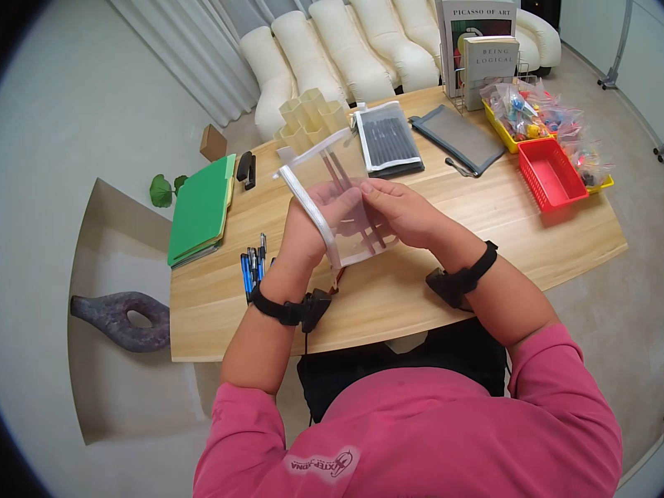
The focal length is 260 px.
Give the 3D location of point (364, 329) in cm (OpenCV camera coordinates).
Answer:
(5.6, 14.0, 42.9)

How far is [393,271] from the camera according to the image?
44.9cm

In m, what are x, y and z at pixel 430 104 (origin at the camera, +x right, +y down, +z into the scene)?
(0.246, -0.375, 0.549)

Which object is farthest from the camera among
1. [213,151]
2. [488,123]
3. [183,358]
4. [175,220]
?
[213,151]

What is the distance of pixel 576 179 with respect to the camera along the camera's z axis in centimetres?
31.9

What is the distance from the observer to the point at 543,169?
394 mm

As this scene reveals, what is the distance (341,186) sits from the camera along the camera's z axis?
14.45 inches

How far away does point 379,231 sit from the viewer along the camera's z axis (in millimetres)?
397

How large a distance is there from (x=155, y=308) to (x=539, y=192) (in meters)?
1.578

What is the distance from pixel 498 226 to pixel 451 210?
10.0cm

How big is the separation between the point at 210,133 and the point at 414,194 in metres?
2.011

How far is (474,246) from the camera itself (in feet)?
1.035

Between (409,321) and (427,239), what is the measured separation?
0.157 meters

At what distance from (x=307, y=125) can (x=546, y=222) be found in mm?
603

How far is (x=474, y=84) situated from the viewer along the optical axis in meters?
0.431

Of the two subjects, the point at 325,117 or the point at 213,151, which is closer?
the point at 325,117

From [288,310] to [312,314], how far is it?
0.161 feet

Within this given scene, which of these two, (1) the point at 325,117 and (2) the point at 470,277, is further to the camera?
(1) the point at 325,117

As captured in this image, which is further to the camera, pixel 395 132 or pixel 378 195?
pixel 395 132

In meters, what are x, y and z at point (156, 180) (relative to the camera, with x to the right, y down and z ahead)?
(-0.965, -0.364, 1.118)

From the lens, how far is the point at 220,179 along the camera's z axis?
68.5cm

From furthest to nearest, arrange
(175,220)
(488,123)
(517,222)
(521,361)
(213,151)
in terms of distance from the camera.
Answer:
1. (213,151)
2. (175,220)
3. (488,123)
4. (517,222)
5. (521,361)

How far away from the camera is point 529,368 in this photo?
236 millimetres
